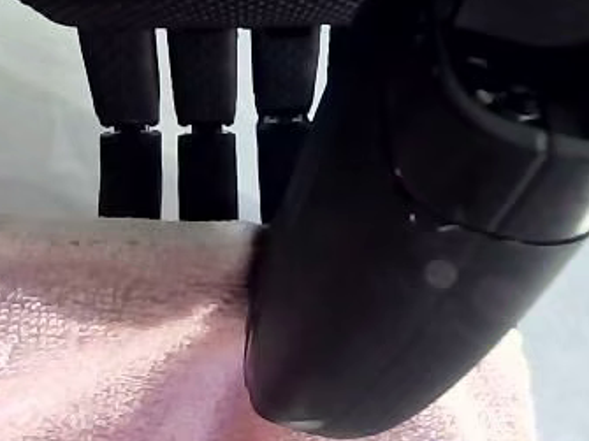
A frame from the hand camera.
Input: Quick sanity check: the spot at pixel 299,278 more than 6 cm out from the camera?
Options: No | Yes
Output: Yes
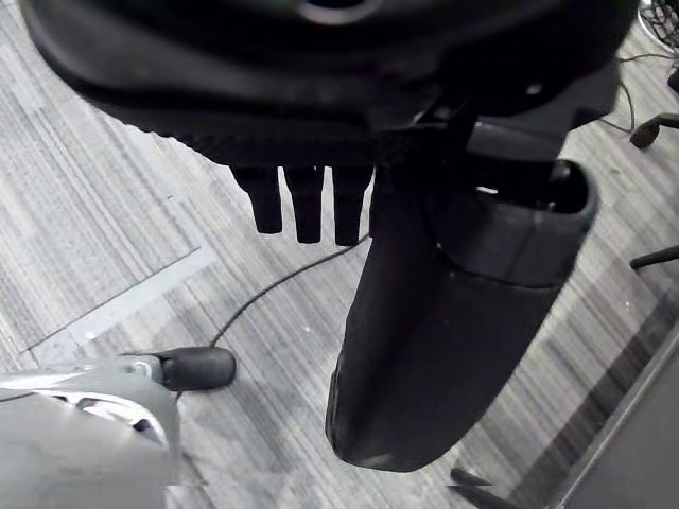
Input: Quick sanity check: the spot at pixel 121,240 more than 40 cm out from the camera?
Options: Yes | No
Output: Yes
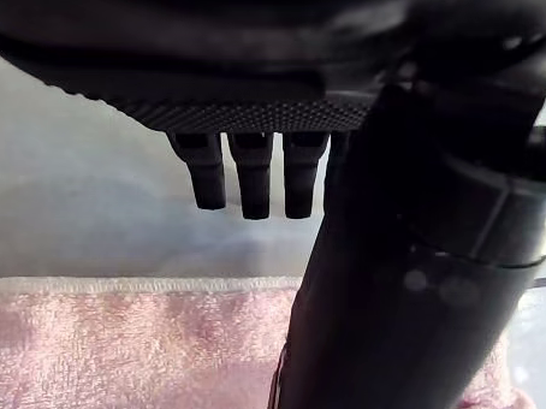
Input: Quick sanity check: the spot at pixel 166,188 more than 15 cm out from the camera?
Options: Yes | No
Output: Yes
